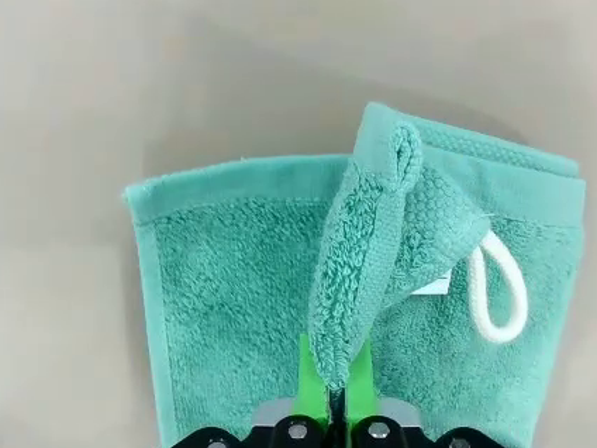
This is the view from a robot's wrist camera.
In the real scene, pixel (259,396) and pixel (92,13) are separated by six inches, point to point.
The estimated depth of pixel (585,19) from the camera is eight inches.
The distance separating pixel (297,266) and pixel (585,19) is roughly seven inches.
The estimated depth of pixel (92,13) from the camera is seven inches.
